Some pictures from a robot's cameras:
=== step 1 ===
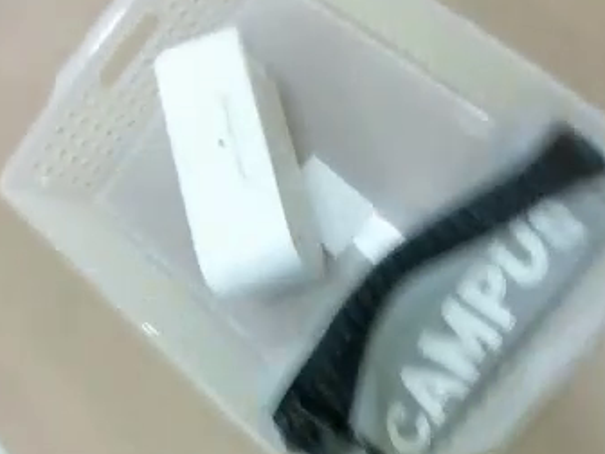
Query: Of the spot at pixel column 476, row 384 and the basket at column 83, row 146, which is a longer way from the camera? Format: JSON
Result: {"value": "basket at column 83, row 146"}
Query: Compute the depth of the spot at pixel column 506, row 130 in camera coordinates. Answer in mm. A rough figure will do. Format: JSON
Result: {"value_mm": 336}
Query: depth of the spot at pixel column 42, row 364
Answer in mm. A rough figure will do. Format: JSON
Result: {"value_mm": 407}
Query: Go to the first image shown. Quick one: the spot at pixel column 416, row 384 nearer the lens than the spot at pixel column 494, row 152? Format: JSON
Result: {"value": true}
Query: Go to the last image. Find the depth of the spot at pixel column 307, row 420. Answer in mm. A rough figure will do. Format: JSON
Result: {"value_mm": 253}
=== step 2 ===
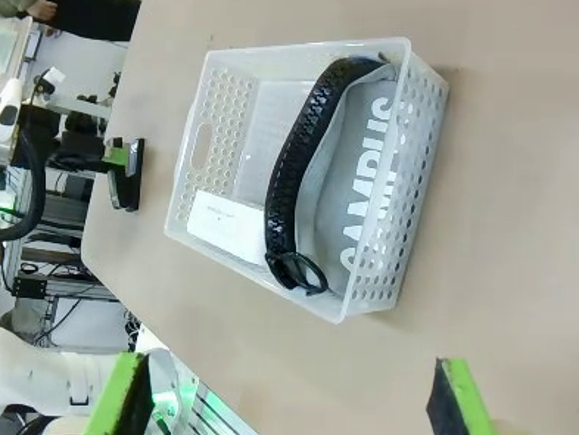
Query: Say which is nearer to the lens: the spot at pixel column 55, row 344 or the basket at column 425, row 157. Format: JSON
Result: {"value": "basket at column 425, row 157"}
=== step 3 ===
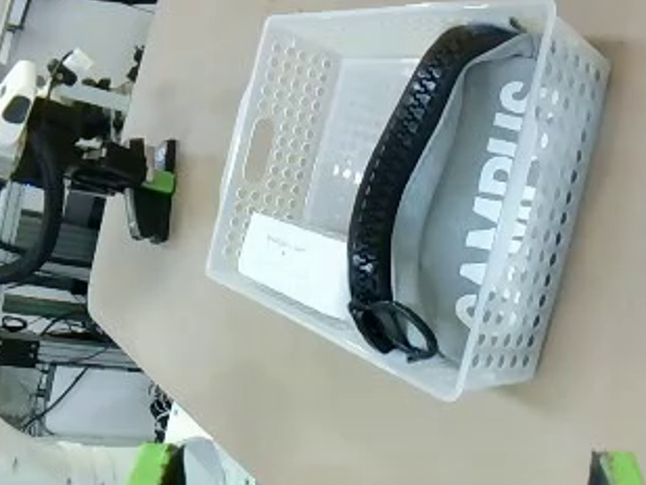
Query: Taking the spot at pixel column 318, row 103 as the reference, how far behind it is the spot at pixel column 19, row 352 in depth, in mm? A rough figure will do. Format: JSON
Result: {"value_mm": 1607}
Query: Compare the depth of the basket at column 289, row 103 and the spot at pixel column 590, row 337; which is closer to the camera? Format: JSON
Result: {"value": "spot at pixel column 590, row 337"}
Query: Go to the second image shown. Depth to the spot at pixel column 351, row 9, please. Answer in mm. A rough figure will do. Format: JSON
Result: {"value_mm": 514}
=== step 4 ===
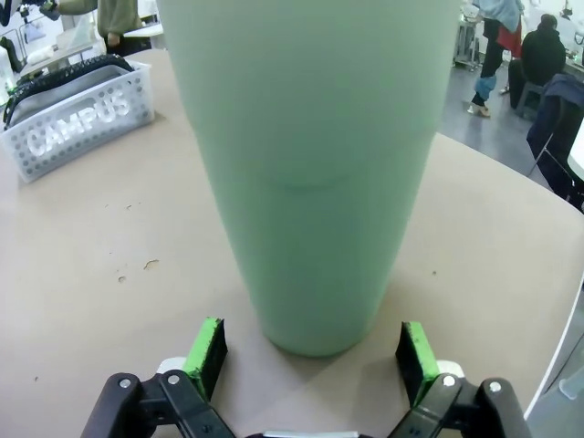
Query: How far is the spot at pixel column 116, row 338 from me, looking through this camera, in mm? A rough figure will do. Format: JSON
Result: {"value_mm": 162}
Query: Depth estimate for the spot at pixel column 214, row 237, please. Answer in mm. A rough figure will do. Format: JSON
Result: {"value_mm": 222}
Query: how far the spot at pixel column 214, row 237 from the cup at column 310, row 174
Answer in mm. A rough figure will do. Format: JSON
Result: {"value_mm": 158}
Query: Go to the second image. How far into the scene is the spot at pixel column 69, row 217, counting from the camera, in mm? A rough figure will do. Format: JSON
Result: {"value_mm": 2250}
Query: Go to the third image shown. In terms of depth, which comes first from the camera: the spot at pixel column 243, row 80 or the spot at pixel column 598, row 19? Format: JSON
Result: {"value": "spot at pixel column 598, row 19"}
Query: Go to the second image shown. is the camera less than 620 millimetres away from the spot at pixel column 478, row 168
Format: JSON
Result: {"value": true}
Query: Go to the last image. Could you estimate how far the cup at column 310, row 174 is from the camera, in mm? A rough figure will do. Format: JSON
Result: {"value_mm": 77}
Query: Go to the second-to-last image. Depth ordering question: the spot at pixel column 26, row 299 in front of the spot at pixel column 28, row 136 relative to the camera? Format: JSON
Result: {"value": false}
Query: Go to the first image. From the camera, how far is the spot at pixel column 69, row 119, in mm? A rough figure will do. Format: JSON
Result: {"value_mm": 353}
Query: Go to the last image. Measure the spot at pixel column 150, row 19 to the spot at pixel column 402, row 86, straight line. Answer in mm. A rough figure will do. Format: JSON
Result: {"value_mm": 5470}
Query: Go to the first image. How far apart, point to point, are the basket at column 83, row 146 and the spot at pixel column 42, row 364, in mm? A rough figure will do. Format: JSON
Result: {"value_mm": 150}
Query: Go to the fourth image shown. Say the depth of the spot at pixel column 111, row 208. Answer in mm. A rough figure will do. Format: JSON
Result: {"value_mm": 255}
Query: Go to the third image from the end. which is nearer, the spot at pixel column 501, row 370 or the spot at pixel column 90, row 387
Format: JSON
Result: {"value": "spot at pixel column 501, row 370"}
